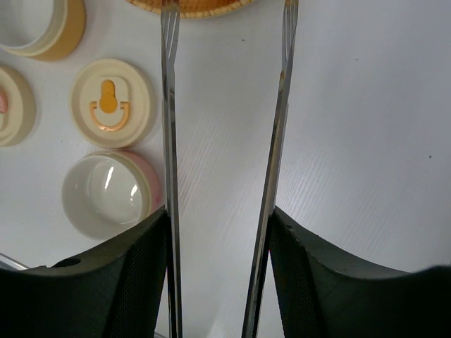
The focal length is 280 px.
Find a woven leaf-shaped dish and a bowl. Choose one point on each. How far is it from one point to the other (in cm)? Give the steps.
Woven leaf-shaped dish: at (207, 10), depth ≈ 30.7 cm
Bowl: at (111, 190), depth ≈ 37.4 cm
Difference across the image ≈ 24.6 cm
Depth difference = 37.4 - 30.7 = 6.7 cm
Straight-line distance = √(difference across the image² + depth difference²) = √(24.6² + 6.7²) = 25.5 cm
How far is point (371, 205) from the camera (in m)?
0.338
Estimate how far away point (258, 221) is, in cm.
36.2
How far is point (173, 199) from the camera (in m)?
0.375
